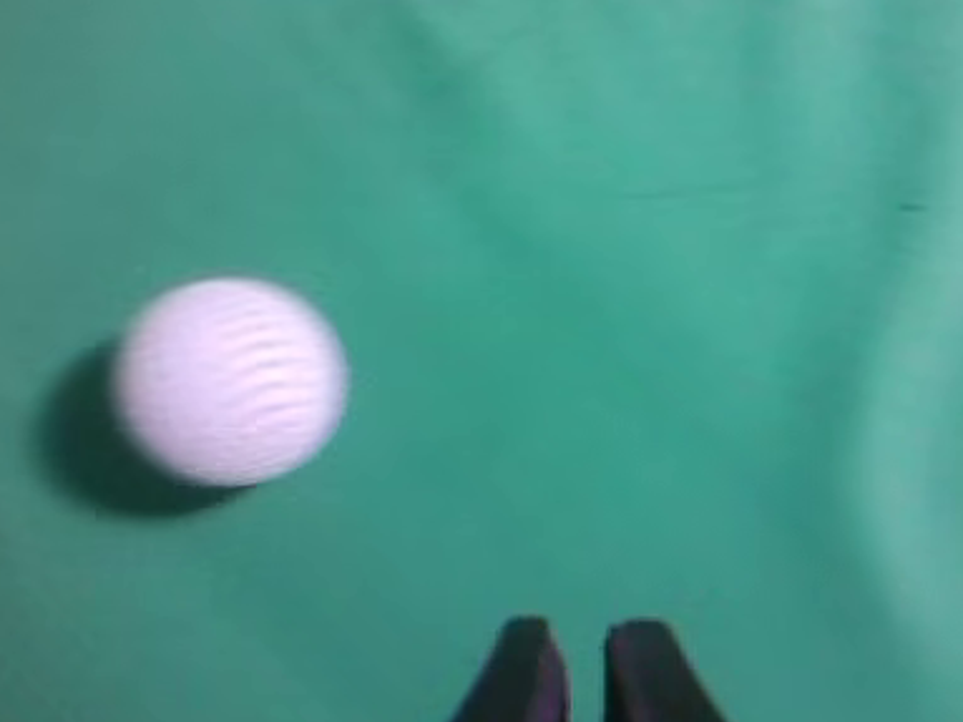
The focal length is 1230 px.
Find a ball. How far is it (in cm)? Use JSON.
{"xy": [230, 363], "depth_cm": 24.3}
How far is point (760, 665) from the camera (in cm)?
24.8
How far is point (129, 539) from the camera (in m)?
0.264
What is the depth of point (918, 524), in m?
0.248
